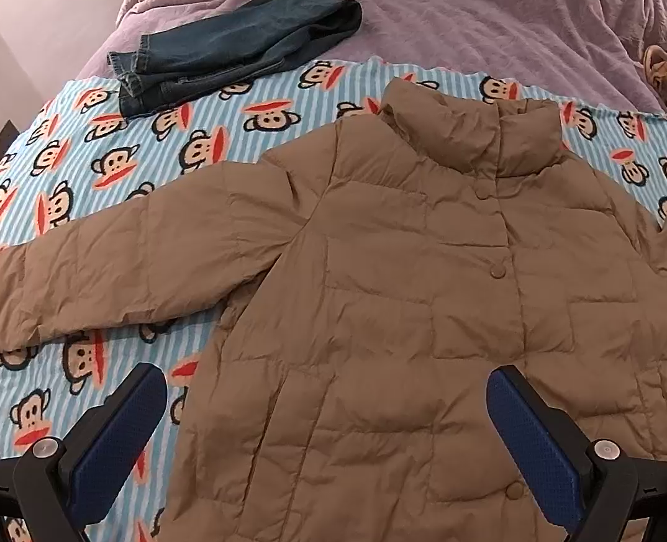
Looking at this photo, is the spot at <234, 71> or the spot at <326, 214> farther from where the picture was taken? The spot at <234, 71>
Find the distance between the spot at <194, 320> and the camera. Approximately 36.1 cm
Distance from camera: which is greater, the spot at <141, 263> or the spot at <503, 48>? The spot at <503, 48>
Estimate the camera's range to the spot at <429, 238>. Approximately 37.7 cm
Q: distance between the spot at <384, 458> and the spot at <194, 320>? Approximately 22.2 cm
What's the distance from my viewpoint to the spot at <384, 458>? Approximately 27.4 cm
